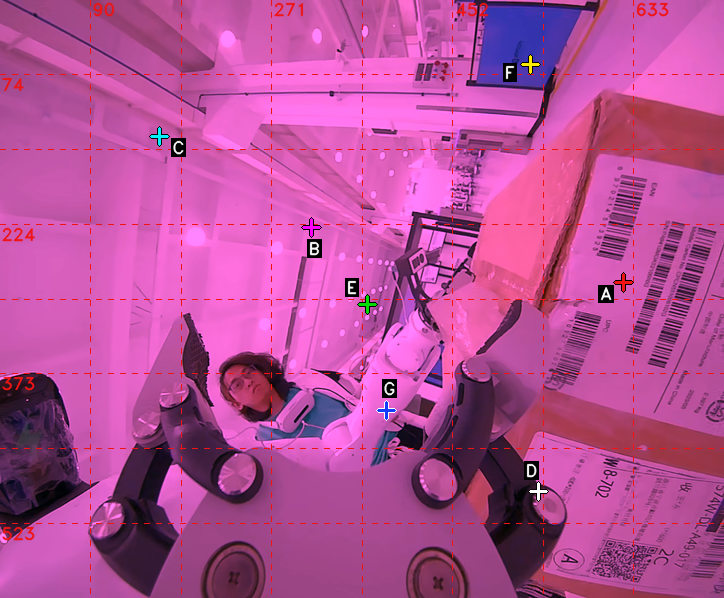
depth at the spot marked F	3.13 m
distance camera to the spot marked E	6.75 m
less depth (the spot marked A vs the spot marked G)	the spot marked A
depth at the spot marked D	0.07 m
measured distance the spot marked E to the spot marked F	5.17 m
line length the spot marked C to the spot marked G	4.12 m
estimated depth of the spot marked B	5.48 m
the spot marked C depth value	3.22 m
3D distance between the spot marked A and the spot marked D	0.09 m
